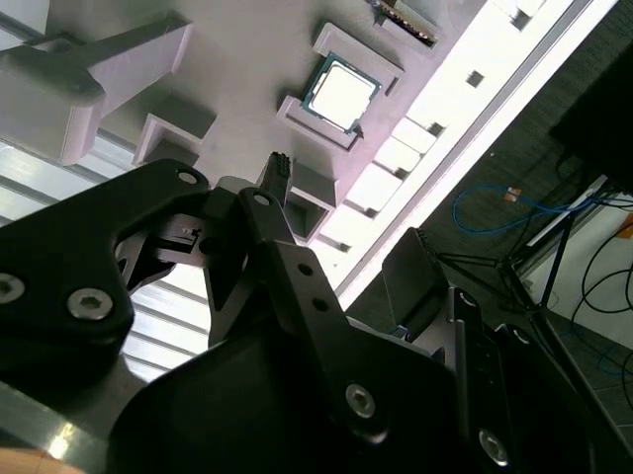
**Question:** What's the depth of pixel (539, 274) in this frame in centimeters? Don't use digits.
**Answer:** One hundred twenty-seven centimetres.

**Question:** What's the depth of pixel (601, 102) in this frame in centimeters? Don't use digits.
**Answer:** One hundred six centimetres.

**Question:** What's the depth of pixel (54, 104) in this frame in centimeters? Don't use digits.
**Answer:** Twelve centimetres.

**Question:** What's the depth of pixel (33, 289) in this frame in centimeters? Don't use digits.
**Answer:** Six centimetres.

